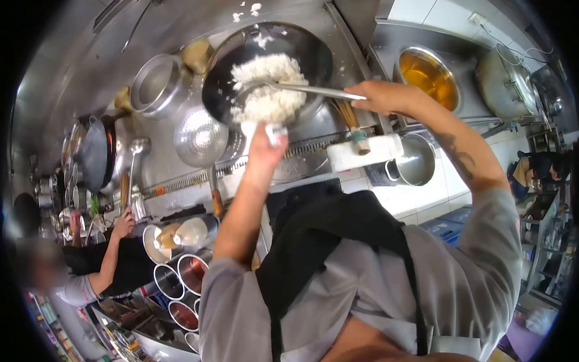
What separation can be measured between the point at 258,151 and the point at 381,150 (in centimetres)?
46.6

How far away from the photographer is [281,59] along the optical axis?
0.51 m

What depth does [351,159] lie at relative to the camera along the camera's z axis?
643mm

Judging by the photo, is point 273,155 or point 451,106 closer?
point 273,155

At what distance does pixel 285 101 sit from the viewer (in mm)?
532

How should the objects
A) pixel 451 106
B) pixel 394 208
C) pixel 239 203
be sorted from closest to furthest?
pixel 239 203 < pixel 451 106 < pixel 394 208

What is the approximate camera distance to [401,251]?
0.687 ft

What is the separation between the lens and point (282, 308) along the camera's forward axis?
18.9cm

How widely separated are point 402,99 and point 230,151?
0.68m

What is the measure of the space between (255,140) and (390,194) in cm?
143.3

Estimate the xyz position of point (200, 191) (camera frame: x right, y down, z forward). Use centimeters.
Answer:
(-36.5, 4.0, 72.0)

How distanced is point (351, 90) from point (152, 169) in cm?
98.2

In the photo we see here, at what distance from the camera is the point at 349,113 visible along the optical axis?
660 millimetres

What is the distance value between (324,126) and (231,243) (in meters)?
0.58

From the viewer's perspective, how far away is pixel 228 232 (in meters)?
0.38

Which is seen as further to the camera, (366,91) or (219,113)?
(219,113)

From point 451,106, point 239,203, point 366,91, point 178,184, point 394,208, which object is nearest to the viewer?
point 366,91

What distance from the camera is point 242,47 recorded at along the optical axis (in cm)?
59.8

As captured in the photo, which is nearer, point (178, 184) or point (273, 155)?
point (273, 155)

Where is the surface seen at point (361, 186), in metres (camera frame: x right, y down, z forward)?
(0.558, 0.038, 1.399)

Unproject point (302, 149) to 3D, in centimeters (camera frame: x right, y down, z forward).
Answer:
(5.4, -12.7, 75.7)

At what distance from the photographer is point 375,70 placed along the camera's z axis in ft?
2.12

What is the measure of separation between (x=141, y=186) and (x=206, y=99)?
665 mm
